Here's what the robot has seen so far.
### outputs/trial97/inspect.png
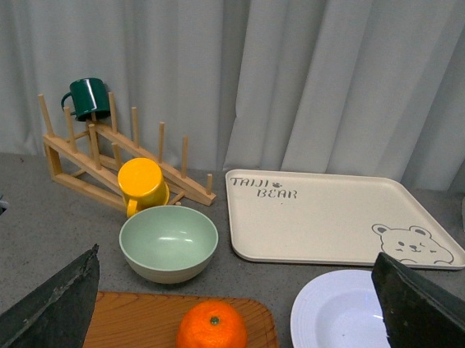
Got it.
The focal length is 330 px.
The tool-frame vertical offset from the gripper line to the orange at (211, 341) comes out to 0.199m down.
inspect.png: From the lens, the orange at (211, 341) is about 0.307m away.
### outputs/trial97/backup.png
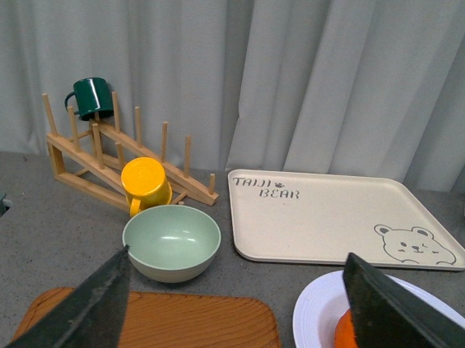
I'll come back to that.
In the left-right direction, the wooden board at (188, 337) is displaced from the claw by 0.027m to the left.
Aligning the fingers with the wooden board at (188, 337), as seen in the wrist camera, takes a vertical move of 0.260m down.
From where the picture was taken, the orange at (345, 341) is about 0.354m away.
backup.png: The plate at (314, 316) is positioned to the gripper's right.
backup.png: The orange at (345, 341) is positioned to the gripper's right.
